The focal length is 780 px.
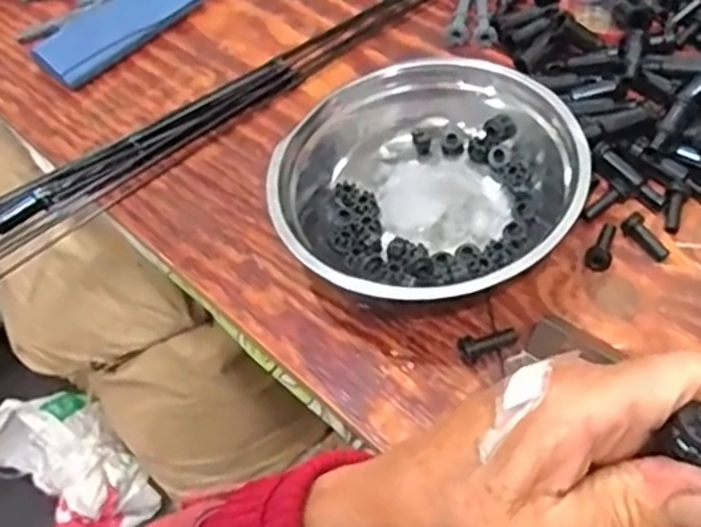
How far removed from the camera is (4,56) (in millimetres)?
805

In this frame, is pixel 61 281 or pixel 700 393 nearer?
pixel 700 393

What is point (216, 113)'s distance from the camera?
0.693 meters

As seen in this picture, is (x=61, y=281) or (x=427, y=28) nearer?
(x=427, y=28)

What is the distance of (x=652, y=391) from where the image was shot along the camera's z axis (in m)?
0.233

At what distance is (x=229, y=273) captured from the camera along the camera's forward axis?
0.593m

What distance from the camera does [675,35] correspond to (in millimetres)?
654

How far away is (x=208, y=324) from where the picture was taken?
987 millimetres

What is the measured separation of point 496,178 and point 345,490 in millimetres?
374

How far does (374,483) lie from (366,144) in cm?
40.5

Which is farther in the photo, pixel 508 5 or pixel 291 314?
pixel 508 5

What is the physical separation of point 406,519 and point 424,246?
333mm

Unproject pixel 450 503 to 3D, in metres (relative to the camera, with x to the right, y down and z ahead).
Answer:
(0.031, 0.071, 0.241)

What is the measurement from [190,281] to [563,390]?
41.4 cm

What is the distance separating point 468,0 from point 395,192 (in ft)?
0.825

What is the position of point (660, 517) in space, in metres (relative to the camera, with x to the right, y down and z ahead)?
(0.091, 0.074, 0.229)

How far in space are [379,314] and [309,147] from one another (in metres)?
0.143

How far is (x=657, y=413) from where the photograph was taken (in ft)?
0.763

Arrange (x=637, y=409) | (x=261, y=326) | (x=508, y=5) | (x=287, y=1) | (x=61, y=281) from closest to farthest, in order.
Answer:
(x=637, y=409) < (x=261, y=326) < (x=508, y=5) < (x=287, y=1) < (x=61, y=281)

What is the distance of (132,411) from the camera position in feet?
3.805

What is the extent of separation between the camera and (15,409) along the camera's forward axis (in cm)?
130.8

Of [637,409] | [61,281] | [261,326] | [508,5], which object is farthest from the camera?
[61,281]

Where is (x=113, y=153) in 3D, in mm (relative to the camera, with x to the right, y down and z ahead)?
(-198, -95, 676)
